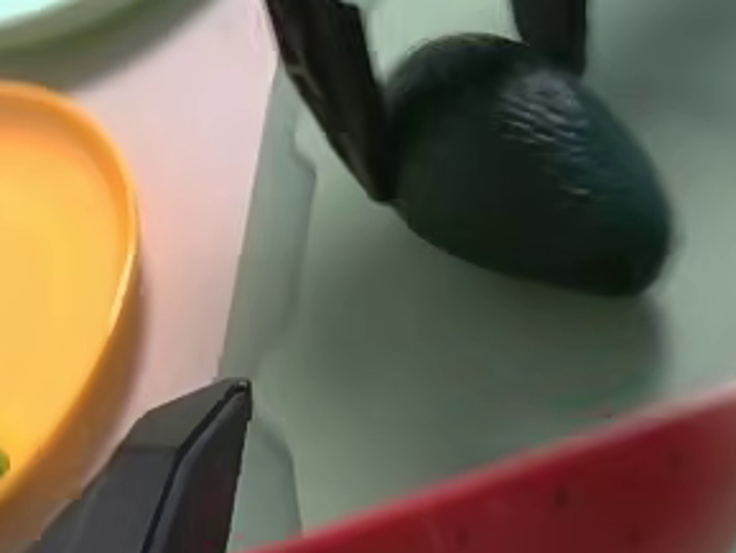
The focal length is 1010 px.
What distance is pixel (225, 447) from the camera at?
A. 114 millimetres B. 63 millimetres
A
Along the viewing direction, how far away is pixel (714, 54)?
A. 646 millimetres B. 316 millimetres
B
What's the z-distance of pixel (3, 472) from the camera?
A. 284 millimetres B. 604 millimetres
A
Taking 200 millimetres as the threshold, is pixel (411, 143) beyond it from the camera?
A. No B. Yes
B
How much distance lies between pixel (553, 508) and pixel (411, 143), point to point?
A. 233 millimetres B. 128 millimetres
B
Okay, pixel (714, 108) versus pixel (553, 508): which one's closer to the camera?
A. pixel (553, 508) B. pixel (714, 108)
A
